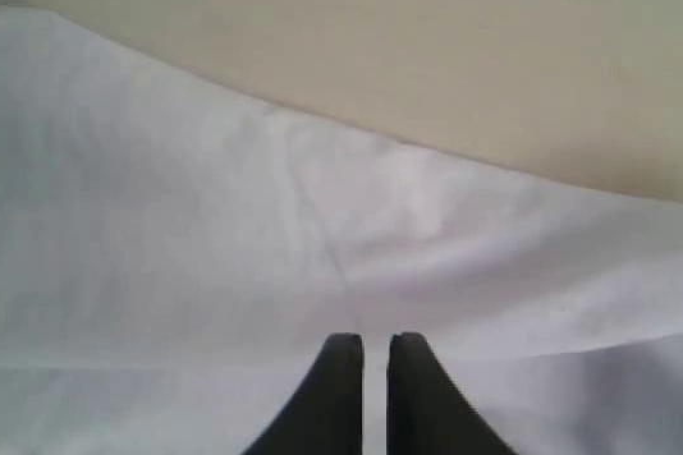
1. Is the gripper's aim off the cloth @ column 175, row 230 by no more than 1 inch?
No.
2. How far in front of the tool tip does the cloth sit along the tool axis, ignoring sideways offset, in inches? Answer in a sentence.
I'd say 4.8 inches.
